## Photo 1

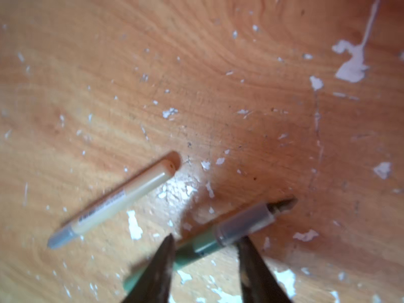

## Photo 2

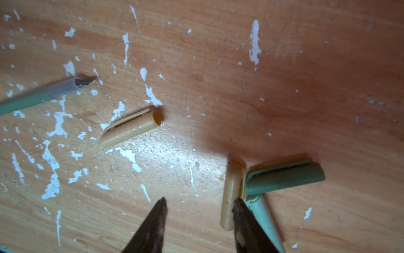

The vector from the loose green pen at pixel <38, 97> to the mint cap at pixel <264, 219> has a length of 22.3 cm.
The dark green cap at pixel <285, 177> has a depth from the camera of 12.4 cm.
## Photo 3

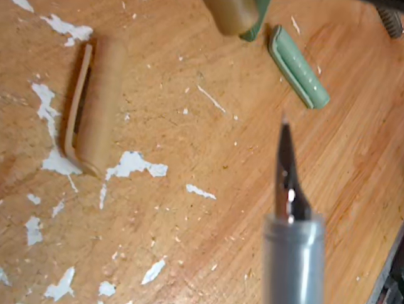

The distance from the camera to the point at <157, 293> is 20.0 cm.
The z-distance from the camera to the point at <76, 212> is 18.9 cm.
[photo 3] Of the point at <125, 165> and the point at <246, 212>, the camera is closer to the point at <125, 165>.
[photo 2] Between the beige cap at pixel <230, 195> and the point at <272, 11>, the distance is 13.5 cm.
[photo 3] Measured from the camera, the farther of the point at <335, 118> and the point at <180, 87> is the point at <335, 118>.
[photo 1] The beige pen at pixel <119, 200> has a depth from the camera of 10.0 cm.
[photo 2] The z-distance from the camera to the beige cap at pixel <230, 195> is 13.5 cm.
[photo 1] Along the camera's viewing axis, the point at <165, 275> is 7.5 cm out.
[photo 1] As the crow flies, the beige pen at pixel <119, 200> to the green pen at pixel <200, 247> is 5.2 cm.
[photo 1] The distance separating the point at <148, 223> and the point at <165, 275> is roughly 4.2 cm.
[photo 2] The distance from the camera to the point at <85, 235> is 18.4 cm.
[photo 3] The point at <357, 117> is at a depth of 33.6 cm.
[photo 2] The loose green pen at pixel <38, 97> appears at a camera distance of 13.7 cm.
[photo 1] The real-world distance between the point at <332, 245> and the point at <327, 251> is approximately 0.4 cm.
